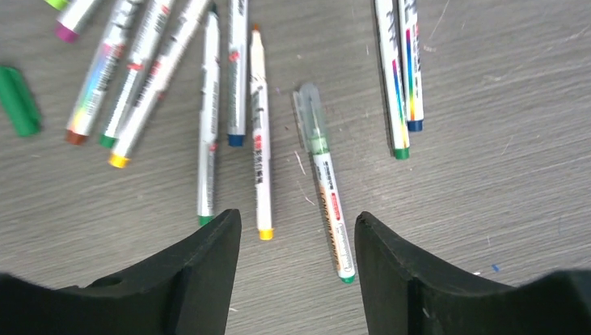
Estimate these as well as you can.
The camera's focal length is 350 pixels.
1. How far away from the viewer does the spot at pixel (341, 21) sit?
21.6 centimeters.
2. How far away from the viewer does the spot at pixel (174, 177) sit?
22.5 centimeters.
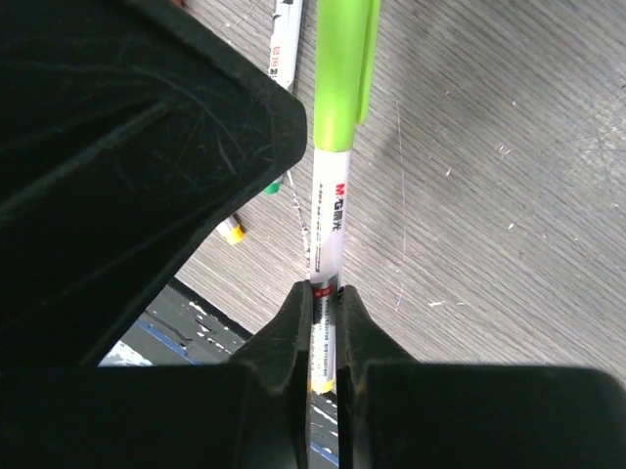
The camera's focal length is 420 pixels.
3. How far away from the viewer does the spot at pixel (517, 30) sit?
13.5 centimeters.
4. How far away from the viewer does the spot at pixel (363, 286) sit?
22.2 centimeters.
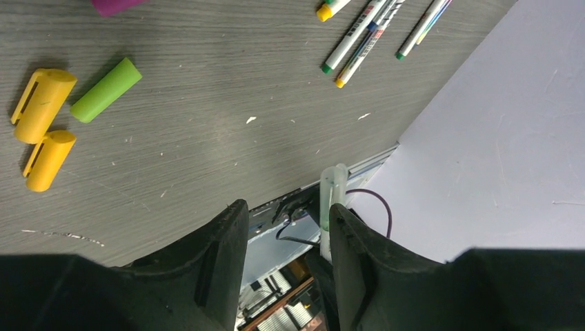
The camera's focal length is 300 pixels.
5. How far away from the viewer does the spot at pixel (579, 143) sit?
51.7 centimeters.
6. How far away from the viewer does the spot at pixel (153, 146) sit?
22.0 centimeters.
